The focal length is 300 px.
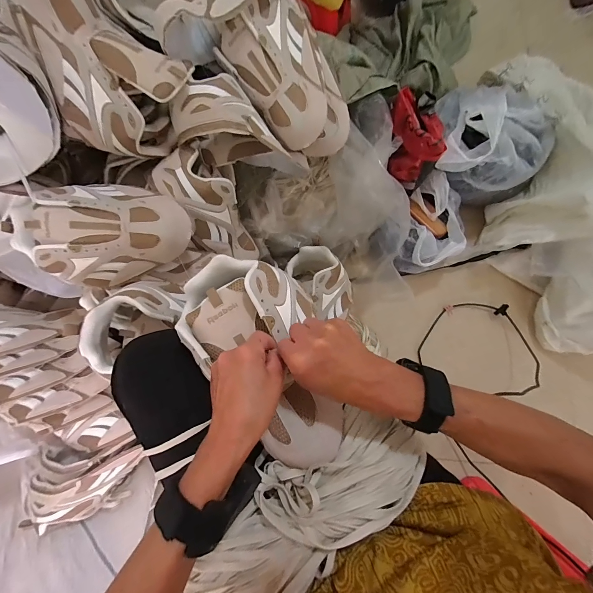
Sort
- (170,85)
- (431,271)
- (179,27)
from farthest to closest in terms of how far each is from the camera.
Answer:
(431,271) > (179,27) > (170,85)

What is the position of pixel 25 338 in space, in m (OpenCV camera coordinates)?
(-0.465, 0.071, 0.512)

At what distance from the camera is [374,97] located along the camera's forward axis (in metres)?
0.613

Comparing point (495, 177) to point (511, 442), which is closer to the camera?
point (511, 442)

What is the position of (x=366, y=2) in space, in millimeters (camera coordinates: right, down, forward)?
(214, -894, 905)

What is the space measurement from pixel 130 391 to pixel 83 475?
11.11 inches

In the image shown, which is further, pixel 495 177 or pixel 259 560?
pixel 495 177

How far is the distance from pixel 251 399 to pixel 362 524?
0.568 feet

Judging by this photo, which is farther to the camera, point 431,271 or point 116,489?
point 431,271

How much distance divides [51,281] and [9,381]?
0.602ft

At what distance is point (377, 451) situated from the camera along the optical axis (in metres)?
0.310

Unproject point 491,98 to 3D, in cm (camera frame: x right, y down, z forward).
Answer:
(39.6, -40.3, 60.6)

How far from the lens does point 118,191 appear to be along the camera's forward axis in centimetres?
47.4

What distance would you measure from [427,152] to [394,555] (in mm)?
624

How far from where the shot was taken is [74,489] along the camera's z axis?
48.4 centimetres

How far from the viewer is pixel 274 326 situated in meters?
0.327

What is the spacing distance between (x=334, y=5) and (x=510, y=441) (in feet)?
2.907

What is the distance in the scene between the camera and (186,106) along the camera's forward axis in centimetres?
44.5

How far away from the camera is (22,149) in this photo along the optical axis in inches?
19.38

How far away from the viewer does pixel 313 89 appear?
48.9 centimetres

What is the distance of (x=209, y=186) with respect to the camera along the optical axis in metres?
0.483

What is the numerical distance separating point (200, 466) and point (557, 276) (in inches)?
30.86

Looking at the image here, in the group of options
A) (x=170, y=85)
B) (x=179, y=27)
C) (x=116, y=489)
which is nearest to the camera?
(x=170, y=85)
